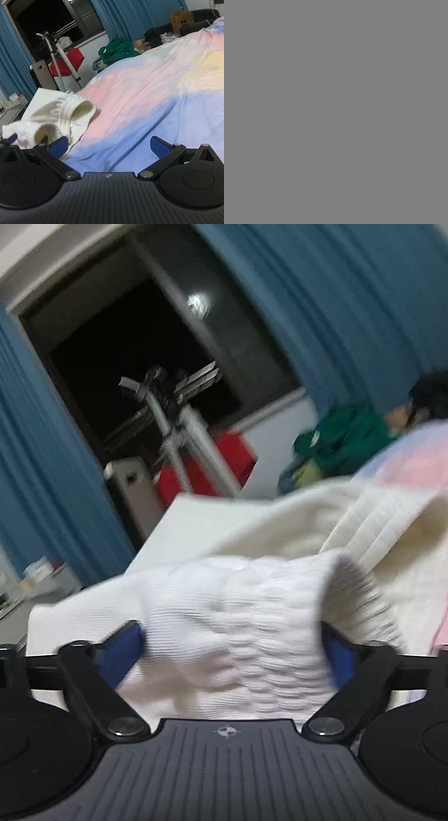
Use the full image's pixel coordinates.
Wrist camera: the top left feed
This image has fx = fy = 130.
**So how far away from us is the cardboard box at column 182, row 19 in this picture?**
107.2 centimeters

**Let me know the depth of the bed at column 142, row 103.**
30.5 centimeters

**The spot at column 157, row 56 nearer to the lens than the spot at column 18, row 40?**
Yes

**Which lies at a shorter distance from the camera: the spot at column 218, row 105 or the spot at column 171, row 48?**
The spot at column 218, row 105

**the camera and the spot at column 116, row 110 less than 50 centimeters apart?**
Yes

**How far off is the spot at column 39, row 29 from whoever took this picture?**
152.9 centimeters

